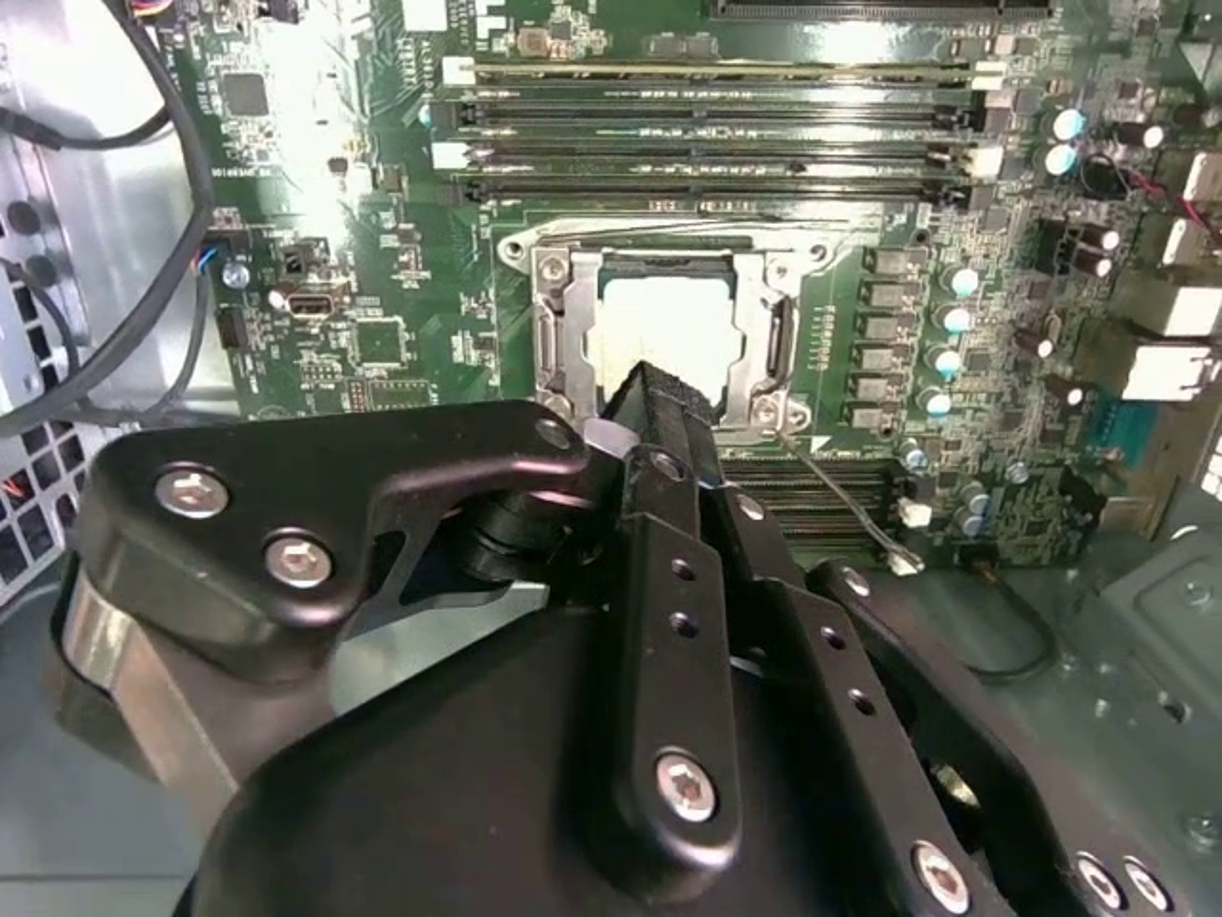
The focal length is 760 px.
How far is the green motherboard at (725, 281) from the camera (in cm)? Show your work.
True size ≈ 29.4 cm
Edges: (216, 281), (1186, 281)
Size in pixels = 1186 − 216 = 970 px
Depth = focal length × true size ÷ size in pixels = 760 × 29.4 ÷ 970 = 23.0 cm
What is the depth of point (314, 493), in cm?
8.0
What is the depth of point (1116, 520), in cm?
25.3
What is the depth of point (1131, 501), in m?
0.249
